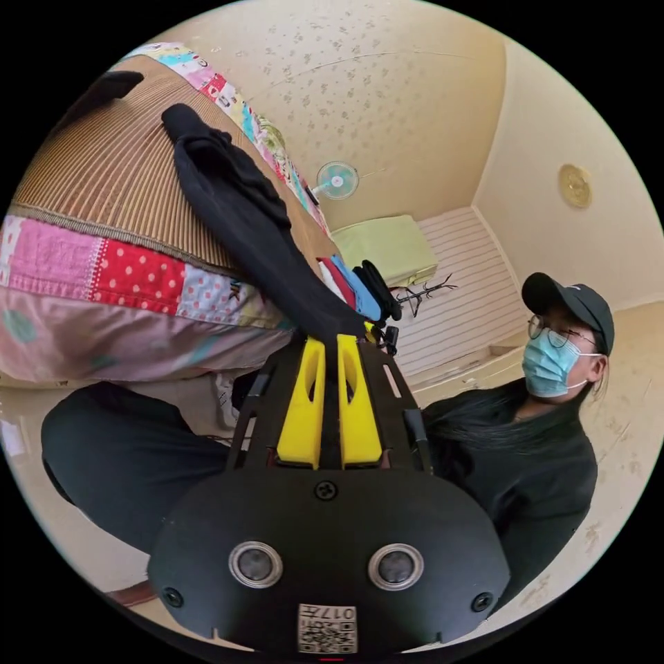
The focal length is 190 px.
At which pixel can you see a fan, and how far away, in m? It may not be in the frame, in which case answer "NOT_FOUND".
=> (335, 179), 1.63 m
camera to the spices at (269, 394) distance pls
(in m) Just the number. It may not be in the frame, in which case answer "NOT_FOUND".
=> NOT_FOUND
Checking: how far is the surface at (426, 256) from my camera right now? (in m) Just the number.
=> 2.79
